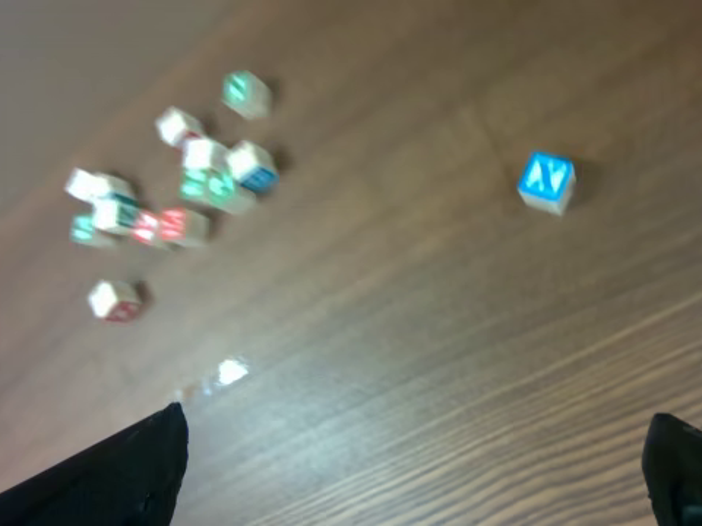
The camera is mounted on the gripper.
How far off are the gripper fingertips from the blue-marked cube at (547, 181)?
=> 26 cm.
